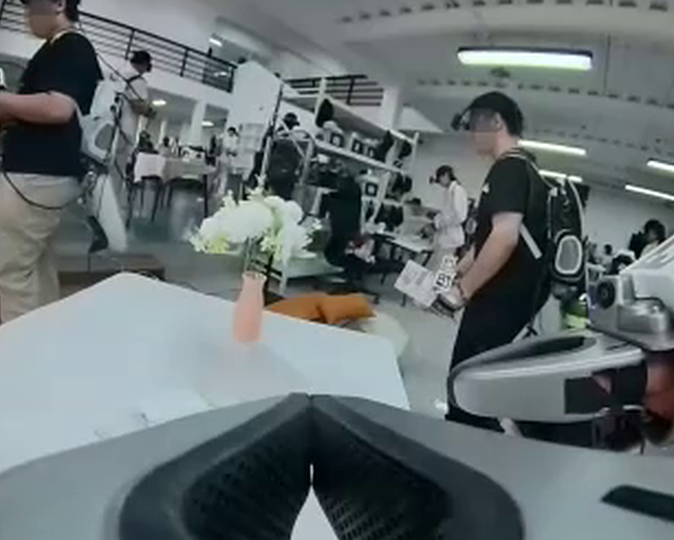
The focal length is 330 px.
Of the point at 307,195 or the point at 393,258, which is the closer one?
the point at 307,195

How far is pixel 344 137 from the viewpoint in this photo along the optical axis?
3.496m

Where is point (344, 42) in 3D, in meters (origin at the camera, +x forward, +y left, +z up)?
(3.421, -0.136, 2.681)

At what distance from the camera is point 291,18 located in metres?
2.853

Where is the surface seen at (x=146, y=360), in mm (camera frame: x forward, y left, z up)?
(500, 313, -158)

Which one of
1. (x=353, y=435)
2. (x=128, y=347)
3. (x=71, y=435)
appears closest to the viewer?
(x=353, y=435)

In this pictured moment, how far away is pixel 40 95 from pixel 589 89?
16.633 feet

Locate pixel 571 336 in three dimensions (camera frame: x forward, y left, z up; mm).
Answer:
(201, -157, -47)

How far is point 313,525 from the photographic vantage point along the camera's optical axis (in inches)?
12.43

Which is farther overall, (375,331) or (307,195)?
(307,195)

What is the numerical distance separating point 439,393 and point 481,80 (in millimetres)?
3896

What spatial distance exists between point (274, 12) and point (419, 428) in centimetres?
371.8

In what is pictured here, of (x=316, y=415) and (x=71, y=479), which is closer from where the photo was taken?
(x=71, y=479)

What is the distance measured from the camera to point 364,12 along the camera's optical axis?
287.4 cm

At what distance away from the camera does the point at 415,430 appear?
0.086 metres

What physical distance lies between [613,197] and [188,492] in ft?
22.030

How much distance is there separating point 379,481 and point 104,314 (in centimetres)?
69.3

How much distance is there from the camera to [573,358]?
15.7cm

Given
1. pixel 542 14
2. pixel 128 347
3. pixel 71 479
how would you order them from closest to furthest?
pixel 71 479 → pixel 128 347 → pixel 542 14

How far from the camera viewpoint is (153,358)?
1.685 feet

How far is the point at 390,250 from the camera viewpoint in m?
3.982

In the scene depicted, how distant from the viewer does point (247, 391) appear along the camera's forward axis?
20.11 inches

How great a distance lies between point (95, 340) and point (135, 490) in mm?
591
